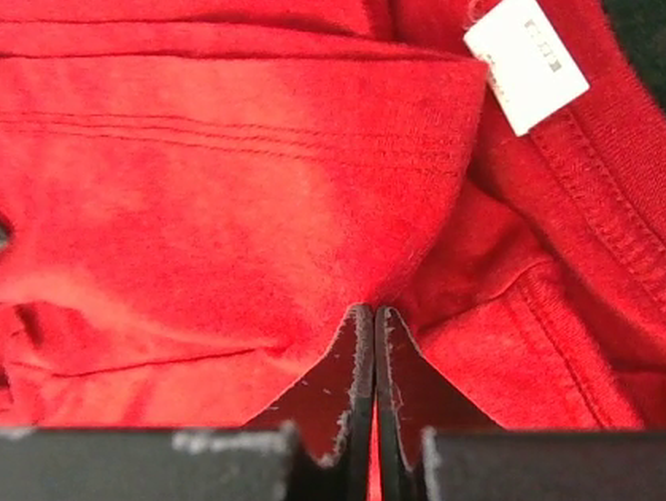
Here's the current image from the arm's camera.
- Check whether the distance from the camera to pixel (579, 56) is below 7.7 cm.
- Nope.
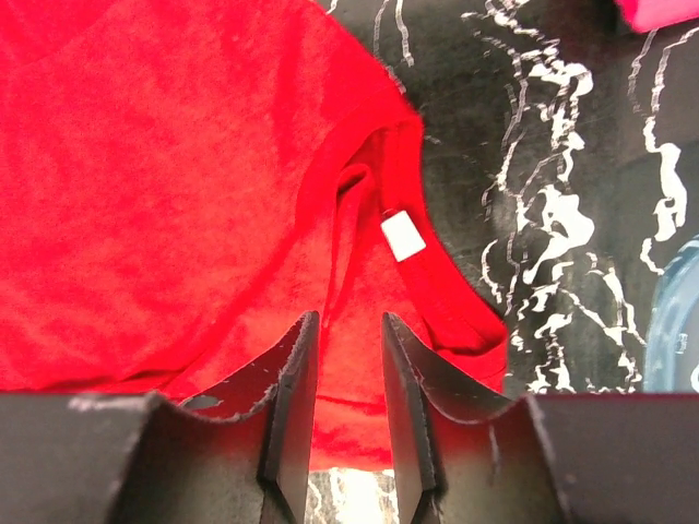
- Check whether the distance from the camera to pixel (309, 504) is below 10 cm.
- Nope.
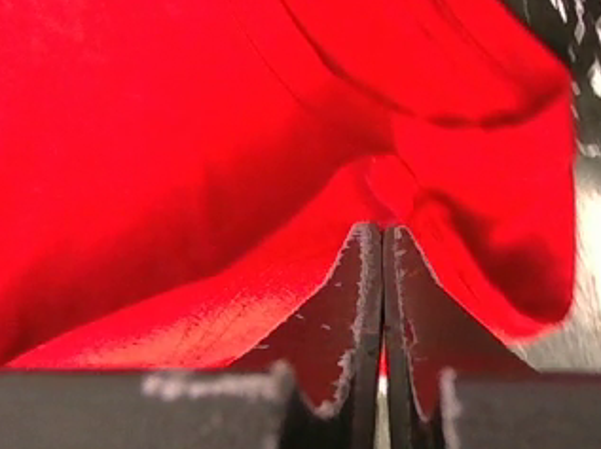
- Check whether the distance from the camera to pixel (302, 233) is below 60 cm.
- Yep.
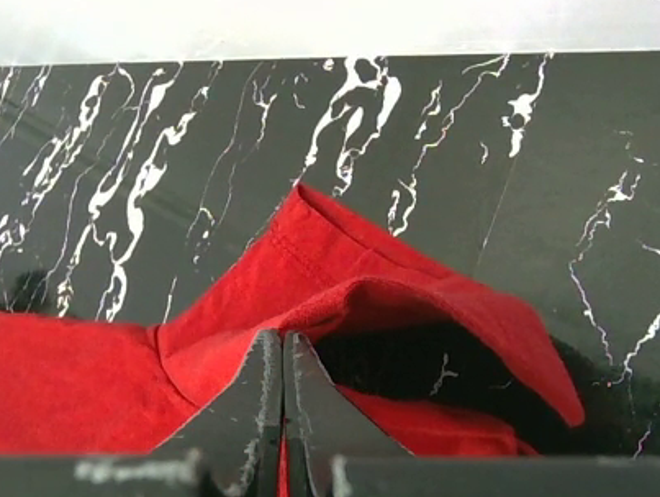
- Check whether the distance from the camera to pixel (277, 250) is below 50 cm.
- Yep.
